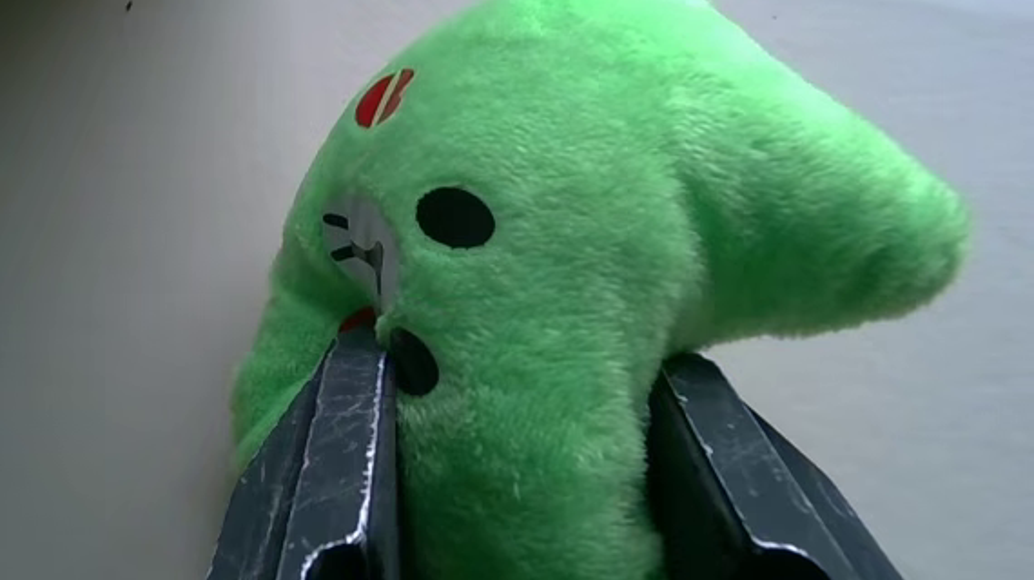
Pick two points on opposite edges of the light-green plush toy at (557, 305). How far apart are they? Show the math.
Physical size ≈ 6.7 cm
Endpoints: (405, 495), (763, 51)
Size in the image = √((763 − 405)² + (495 − 51)²) = 570 px
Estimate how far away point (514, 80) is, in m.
0.084
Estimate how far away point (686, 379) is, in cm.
7.8
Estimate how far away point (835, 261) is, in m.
0.077
